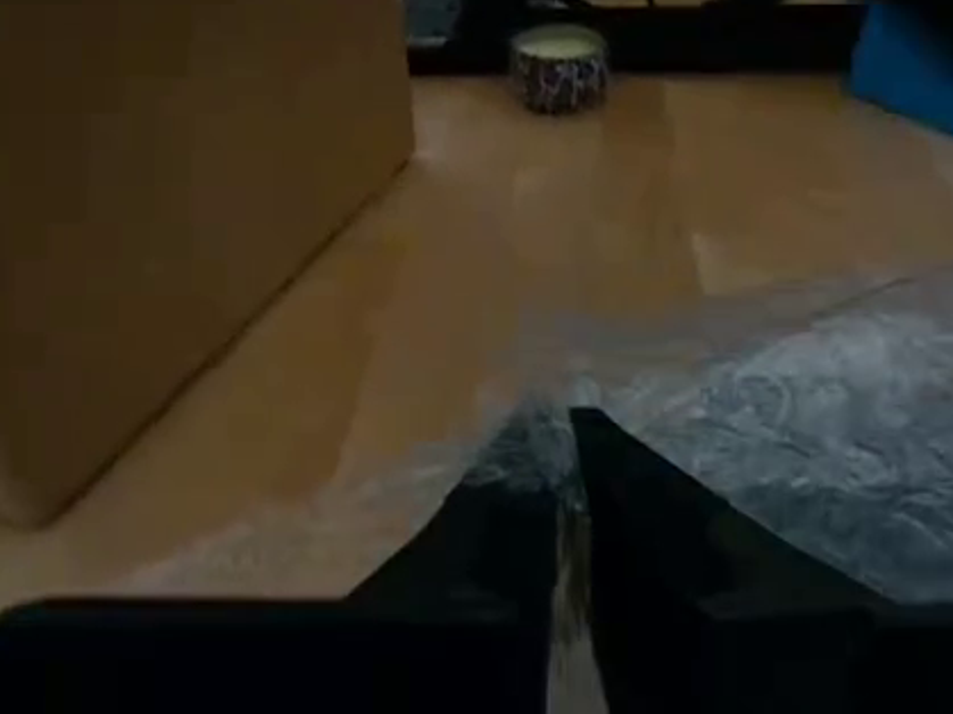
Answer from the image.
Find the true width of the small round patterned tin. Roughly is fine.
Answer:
59 millimetres.
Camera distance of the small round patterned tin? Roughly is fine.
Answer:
434 millimetres.
